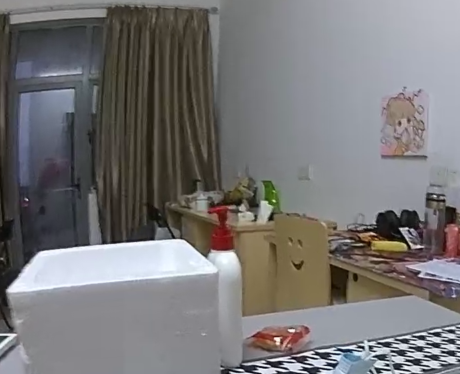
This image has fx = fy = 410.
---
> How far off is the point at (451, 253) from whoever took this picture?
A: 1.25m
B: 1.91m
A
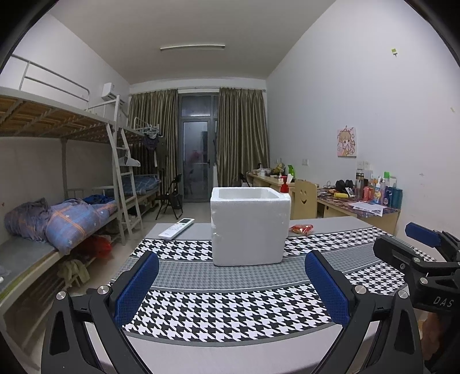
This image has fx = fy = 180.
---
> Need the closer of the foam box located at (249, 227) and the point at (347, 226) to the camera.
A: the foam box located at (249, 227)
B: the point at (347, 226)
A
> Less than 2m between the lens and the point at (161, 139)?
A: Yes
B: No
B
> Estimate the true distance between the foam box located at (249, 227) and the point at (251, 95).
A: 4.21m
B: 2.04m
A
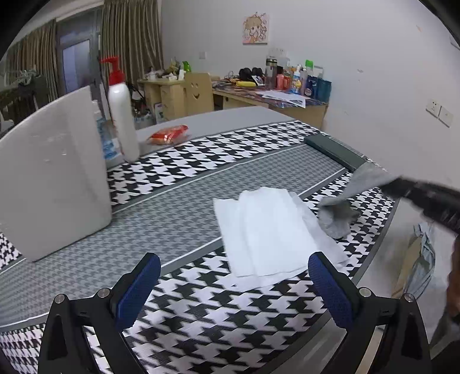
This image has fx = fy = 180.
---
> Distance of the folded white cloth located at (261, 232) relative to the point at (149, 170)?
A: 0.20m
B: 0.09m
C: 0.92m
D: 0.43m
A
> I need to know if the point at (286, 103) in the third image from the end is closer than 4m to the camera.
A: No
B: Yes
B
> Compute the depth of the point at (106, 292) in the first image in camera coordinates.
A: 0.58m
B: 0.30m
B
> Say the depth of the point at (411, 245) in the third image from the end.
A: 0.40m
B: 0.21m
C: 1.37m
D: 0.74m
C
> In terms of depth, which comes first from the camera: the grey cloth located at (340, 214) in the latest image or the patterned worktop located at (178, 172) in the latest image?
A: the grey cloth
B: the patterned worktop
A
